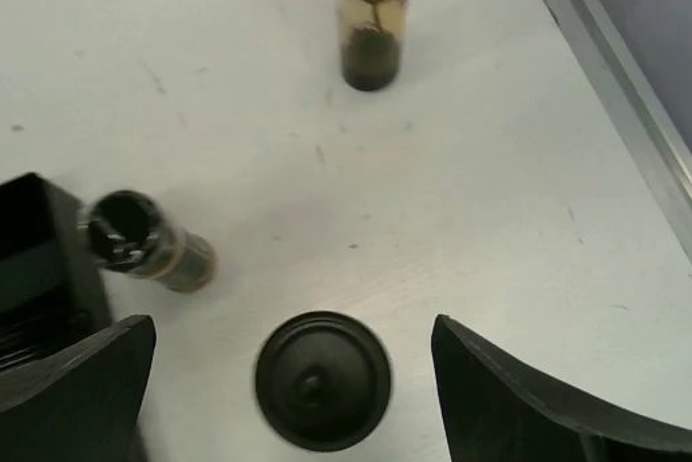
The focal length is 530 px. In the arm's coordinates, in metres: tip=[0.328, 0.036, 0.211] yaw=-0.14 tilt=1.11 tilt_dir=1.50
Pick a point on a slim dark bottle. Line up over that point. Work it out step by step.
Slim dark bottle: at (146, 240)
Where the gripper would land: (323, 350)
Offset right in the picture ≈ -0.086 m
Offset up in the picture ≈ 0.053 m
Picture right, in the arm's axes = (cos(yaw), sin(yaw)) = (cos(-0.14), sin(-0.14)) = (0.990, -0.140)
Picture up, in the arm's axes = (-sin(yaw), cos(yaw)) = (0.140, 0.990)
Move = offset right × picture right + offset up × picture up = -0.086 × (0.990, -0.140) + 0.053 × (0.140, 0.990) = (-0.078, 0.065) m
Goal = tip + move = (0.328, 0.036) + (-0.078, 0.065) = (0.250, 0.101) m
Length of the move = √((-0.078)² + 0.065²) = 0.102 m
Lined up before moving (within 0.02 m)? 0.102 ≥ 0.02, so no
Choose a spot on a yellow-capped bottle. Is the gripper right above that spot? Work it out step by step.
Yellow-capped bottle: at (370, 16)
Where the gripper would land: (323, 350)
Offset right in the picture ≈ 0.023 m
Offset up in the picture ≈ 0.188 m
Picture right, in the arm's axes = (cos(yaw), sin(yaw)) = (cos(-0.14), sin(-0.14)) = (0.990, -0.140)
Picture up, in the arm's axes = (-sin(yaw), cos(yaw)) = (0.140, 0.990)
Move = offset right × picture right + offset up × picture up = 0.023 × (0.990, -0.140) + 0.188 × (0.140, 0.990) = (0.049, 0.183) m
Goal = tip + move = (0.328, 0.036) + (0.049, 0.183) = (0.377, 0.219) m
Length of the move = √(0.049² + 0.183²) = 0.189 m
Lined up (within 0.02 m)? 0.189 ≥ 0.02, so no
